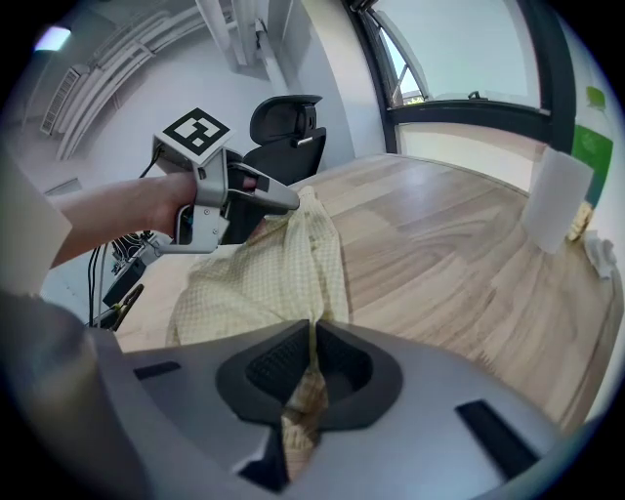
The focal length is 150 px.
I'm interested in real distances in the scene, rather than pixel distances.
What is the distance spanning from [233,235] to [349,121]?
36.15 inches

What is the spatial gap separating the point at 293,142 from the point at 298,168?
0.203 m

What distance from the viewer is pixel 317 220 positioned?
0.201 m

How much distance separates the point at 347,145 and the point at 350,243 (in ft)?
2.955

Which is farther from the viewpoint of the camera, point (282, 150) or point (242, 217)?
point (282, 150)

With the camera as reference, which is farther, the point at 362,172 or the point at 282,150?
the point at 282,150

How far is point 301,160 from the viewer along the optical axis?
2.092ft

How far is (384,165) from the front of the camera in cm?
35.5

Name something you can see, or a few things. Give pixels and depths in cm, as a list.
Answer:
- pants (265,279): 14.8 cm

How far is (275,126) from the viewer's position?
423 millimetres

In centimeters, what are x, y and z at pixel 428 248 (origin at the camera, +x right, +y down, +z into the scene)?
(11.5, 0.1, 12.5)

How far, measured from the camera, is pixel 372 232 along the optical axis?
0.555 ft

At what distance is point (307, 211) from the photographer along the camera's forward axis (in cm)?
23.0

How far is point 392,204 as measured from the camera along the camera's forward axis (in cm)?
20.2

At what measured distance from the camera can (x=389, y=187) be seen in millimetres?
248

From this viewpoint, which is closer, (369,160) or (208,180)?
(208,180)

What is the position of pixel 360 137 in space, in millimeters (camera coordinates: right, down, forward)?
(291, -666, 744)

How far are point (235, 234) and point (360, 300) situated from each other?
0.575 ft
